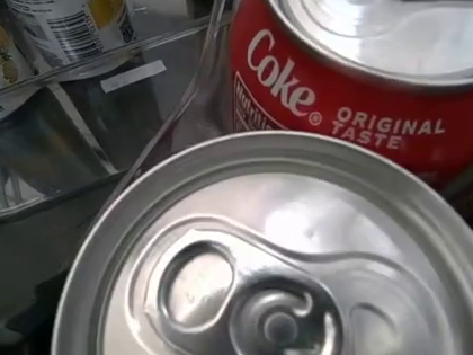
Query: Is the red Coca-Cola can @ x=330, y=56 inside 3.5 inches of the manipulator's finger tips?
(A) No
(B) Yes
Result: B
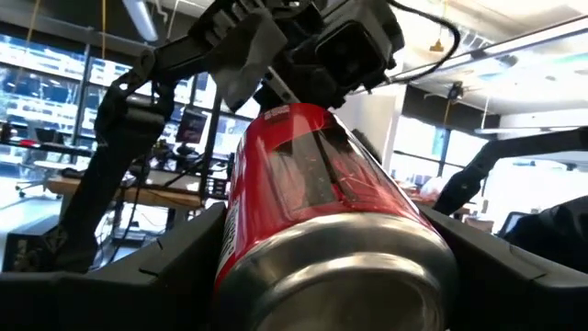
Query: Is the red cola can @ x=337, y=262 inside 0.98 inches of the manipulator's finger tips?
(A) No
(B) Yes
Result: A
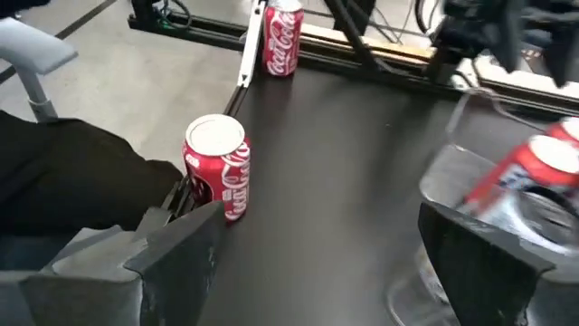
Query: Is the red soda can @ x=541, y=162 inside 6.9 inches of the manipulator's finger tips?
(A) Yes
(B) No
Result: B
